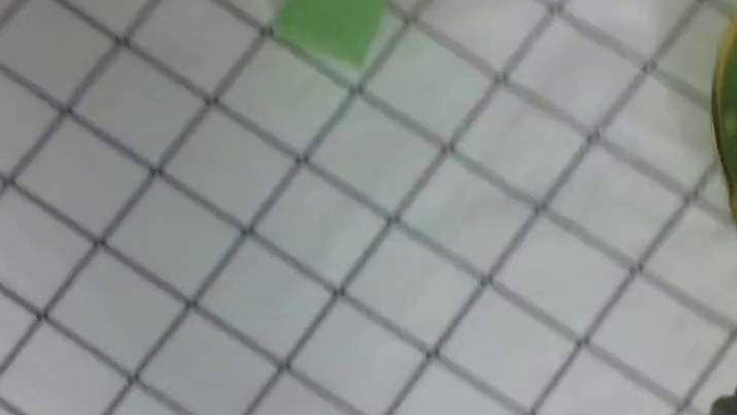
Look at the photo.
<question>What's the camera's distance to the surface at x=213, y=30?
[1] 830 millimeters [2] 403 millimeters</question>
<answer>[2]</answer>
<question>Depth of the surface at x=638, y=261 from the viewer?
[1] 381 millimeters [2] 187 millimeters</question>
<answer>[1]</answer>
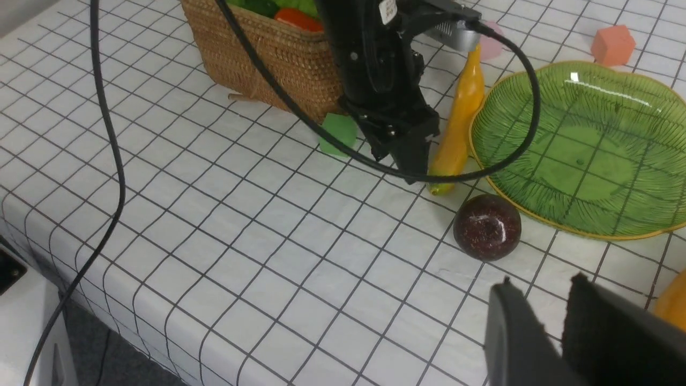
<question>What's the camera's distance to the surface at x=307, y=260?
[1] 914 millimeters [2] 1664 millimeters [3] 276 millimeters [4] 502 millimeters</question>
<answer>[4]</answer>
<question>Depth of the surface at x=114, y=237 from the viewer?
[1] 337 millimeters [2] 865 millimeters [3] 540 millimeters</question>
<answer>[3]</answer>
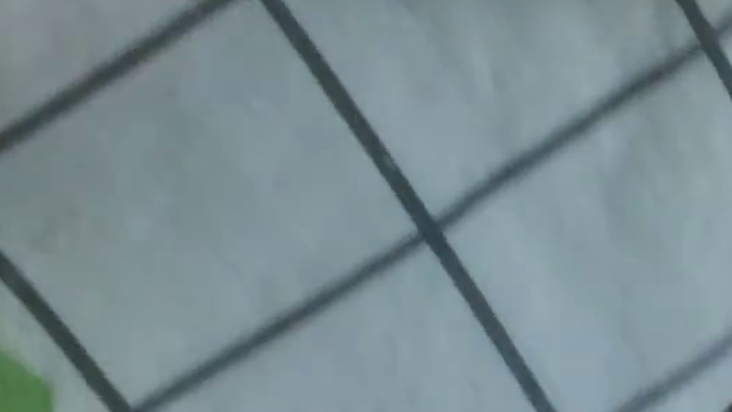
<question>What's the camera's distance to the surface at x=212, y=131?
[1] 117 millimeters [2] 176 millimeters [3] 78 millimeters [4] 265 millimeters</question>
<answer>[2]</answer>
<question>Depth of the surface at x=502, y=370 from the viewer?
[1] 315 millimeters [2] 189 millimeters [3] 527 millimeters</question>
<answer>[2]</answer>
